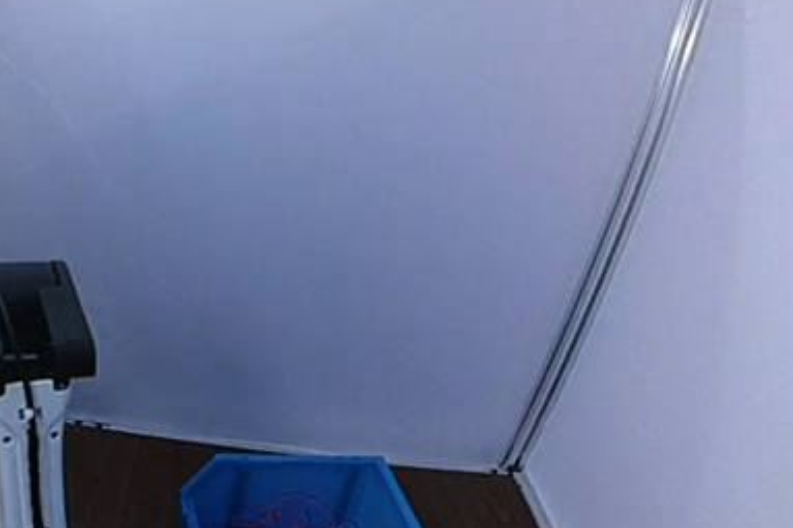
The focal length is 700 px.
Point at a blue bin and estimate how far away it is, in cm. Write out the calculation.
Pixel: (253, 504)
Edge pixels: (183, 526), (397, 490)
Size in pixels = √((397 - 183)² + (526 - 490)²) = 217 px
Actual size ≈ 24.2 cm
Depth = focal length · actual size / size in pixels = 700 · 24.2 / 217 = 78.1 cm
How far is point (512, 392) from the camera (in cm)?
106.1
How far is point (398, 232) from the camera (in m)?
0.906
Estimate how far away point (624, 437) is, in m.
0.863
